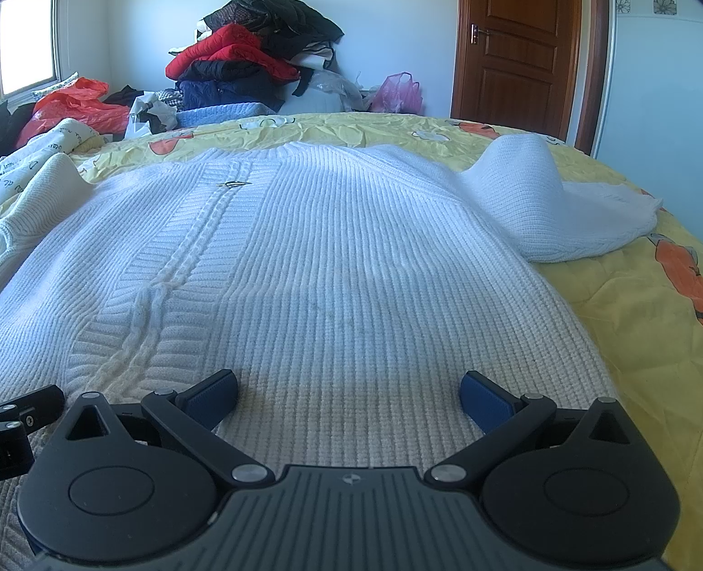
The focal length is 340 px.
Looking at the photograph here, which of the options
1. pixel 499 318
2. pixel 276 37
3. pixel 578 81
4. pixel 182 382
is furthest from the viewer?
pixel 578 81

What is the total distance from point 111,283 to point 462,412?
223 millimetres

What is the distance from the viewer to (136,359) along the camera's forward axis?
143 millimetres

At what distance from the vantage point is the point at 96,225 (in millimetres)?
242

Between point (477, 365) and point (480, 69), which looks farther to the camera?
point (480, 69)

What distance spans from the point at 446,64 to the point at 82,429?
7.830 ft

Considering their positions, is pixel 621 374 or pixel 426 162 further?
pixel 426 162

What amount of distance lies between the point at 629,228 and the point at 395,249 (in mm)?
278

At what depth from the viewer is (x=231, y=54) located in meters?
1.23

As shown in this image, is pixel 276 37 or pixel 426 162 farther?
pixel 276 37

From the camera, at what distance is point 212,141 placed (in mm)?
458

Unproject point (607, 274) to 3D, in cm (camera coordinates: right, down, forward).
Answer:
(20.4, -1.0, 21.2)

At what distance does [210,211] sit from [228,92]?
140.5 cm

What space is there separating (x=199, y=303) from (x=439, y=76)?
7.455 feet

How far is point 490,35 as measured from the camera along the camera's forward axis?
5.279ft

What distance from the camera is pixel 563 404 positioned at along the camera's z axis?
0.365ft

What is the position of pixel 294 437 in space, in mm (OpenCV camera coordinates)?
(-22, 58, 119)

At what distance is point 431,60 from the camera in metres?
1.80

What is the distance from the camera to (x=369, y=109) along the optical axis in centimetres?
178.4

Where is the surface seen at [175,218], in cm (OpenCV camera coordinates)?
(-15.0, -5.8, 25.7)

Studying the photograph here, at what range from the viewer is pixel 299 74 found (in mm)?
1555

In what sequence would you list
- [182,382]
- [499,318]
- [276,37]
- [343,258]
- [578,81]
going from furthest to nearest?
1. [578,81]
2. [276,37]
3. [343,258]
4. [499,318]
5. [182,382]

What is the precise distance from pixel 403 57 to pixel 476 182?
6.726 ft
